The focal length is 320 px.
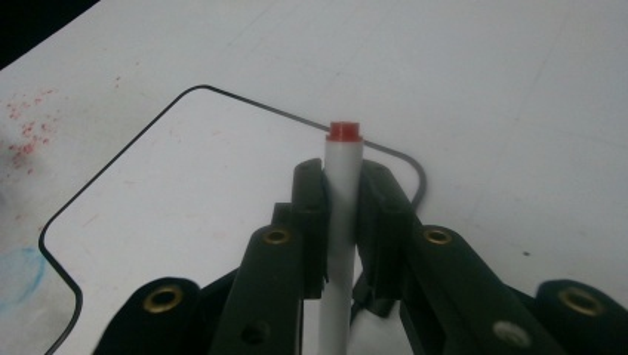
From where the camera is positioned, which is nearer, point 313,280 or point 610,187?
point 313,280

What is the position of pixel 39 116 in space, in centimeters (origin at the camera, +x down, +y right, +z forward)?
(-5.8, -25.8, 30.0)

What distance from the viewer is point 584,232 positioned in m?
0.14

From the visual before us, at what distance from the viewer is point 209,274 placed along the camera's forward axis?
16.7 centimetres

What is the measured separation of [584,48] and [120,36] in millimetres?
419

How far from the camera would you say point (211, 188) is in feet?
0.65

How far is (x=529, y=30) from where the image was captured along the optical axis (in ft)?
0.71

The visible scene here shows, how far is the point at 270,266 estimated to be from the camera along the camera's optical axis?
0.06m

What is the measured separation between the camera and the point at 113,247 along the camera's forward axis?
191mm

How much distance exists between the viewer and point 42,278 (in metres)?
0.20

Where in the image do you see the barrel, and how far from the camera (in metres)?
(341, 215), 0.095 metres

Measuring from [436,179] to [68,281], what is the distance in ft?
0.71

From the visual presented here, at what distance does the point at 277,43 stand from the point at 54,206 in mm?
212

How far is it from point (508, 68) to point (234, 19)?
247mm

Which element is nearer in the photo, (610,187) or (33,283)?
(610,187)

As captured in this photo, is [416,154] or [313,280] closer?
[313,280]

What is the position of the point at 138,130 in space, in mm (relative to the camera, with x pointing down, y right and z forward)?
(-37, -138, 253)

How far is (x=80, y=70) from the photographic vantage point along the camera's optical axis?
0.33 meters
